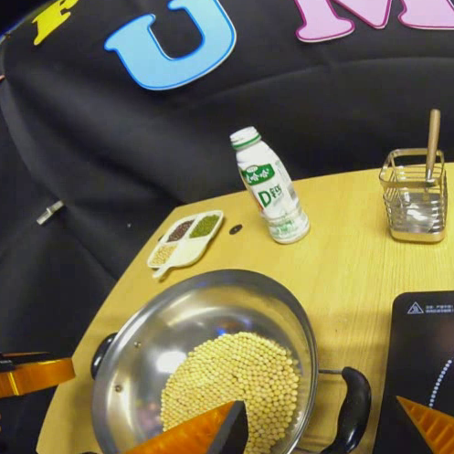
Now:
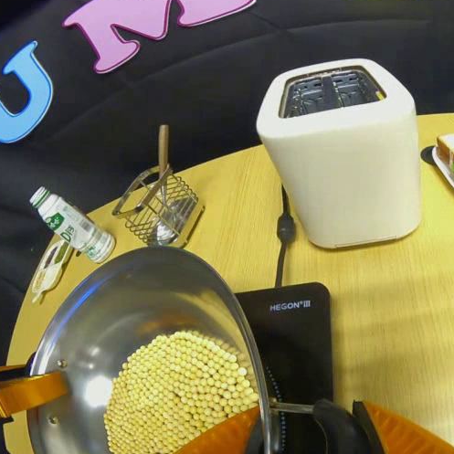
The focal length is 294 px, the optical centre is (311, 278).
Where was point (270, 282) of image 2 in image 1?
out of view
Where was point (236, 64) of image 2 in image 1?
[445, 78]
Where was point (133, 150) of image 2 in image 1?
[307, 133]
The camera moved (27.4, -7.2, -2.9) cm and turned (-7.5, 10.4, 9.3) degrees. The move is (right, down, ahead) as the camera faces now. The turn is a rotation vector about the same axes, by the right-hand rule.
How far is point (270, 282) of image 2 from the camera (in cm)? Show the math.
In image 1: out of view, so can't triangulate
Depth by eye ≈ 30.4 cm
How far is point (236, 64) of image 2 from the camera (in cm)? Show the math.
In image 1: (445, 78)
Lens distortion: too large to triangulate
Depth by eye ≈ 42.8 cm
